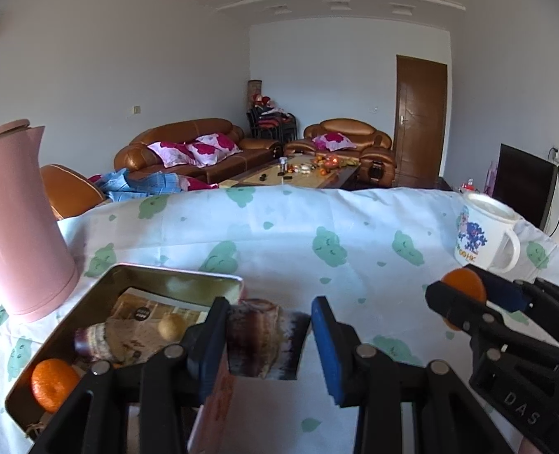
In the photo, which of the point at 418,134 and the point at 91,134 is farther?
the point at 418,134

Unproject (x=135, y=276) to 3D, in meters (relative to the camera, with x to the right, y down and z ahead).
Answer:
(-0.153, 0.051, 0.232)

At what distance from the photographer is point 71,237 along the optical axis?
0.997 ft

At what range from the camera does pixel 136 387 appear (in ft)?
0.192

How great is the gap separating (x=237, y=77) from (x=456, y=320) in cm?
459.6

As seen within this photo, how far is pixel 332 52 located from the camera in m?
3.462

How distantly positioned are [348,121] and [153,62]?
2906 millimetres

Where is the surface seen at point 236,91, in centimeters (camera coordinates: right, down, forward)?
(-71.1, -233.2, 383.2)

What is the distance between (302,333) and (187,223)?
273 millimetres

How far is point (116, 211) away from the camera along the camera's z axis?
0.330 meters

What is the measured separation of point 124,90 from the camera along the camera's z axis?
205.5 cm

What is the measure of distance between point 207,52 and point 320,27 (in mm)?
2001

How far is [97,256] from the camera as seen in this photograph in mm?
297

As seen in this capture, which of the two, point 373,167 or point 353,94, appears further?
point 353,94

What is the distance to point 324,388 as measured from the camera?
6.34 inches

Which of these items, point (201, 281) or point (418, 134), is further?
point (418, 134)

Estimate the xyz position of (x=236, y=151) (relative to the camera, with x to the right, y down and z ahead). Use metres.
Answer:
(-0.541, -0.962, 3.060)

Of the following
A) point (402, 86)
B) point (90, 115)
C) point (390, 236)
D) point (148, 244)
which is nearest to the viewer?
point (148, 244)

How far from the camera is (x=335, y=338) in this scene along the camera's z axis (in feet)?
0.280

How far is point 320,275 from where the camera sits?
294 millimetres

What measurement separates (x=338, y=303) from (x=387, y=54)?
14.727 feet

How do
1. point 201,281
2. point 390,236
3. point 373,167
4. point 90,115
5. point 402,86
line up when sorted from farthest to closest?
point 402,86, point 373,167, point 90,115, point 390,236, point 201,281

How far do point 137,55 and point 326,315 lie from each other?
126.70 inches
